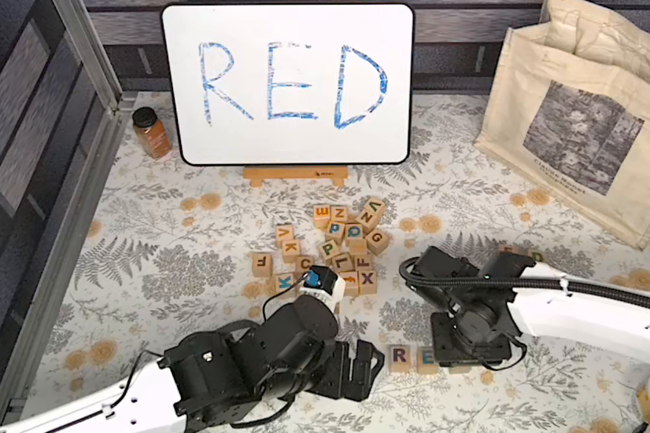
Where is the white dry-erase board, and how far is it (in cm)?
(256, 83), 98.4 cm
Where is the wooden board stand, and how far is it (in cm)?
(338, 175), 105.8 cm
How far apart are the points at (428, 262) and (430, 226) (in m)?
0.340
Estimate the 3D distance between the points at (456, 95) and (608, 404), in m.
0.657
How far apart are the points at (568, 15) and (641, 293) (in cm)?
59.6
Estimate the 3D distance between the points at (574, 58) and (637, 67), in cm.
13.9
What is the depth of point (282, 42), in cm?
95.1
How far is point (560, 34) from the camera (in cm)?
100.3
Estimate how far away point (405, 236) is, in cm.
102.1
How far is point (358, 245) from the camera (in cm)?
97.2
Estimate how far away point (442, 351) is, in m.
0.753
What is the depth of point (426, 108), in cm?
121.6
